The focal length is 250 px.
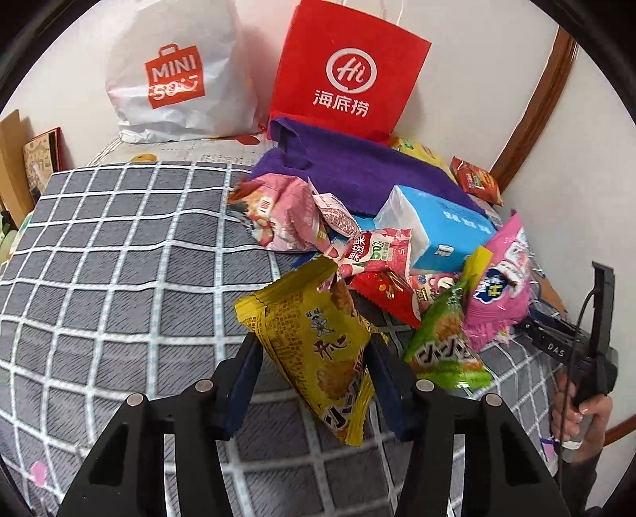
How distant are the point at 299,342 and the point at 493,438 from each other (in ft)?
0.258

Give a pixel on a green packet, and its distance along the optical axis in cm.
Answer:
[445, 350], 13.0 cm

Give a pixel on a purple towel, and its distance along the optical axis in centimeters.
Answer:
(358, 171), 34.5 centimeters

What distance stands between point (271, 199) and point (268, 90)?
0.374m

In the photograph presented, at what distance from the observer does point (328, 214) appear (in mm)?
194

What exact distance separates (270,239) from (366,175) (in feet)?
0.766

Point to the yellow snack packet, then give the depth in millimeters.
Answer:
(318,350), 94 millimeters

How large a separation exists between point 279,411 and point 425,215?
18.6 cm

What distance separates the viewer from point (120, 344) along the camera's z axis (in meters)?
0.111

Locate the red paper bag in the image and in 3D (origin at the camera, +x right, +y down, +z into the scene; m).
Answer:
(350, 76), at (0.059, -0.325, 0.296)

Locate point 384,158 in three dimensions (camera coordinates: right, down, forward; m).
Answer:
(0.128, -0.215, 0.397)

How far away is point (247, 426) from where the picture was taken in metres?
0.106

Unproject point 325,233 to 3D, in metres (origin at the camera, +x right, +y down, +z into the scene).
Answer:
(0.010, -0.036, 0.202)

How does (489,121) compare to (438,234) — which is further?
(489,121)

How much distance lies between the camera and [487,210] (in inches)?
18.86

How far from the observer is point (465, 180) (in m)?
0.506

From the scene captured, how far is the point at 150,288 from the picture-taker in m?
0.142

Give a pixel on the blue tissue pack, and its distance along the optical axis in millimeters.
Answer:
(441, 227), 190 millimeters

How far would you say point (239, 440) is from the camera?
0.101 meters

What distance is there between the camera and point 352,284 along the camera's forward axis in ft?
0.534

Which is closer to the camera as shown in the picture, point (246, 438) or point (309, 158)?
point (246, 438)

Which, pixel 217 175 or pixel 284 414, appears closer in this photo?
pixel 284 414

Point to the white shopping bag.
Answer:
(179,76)
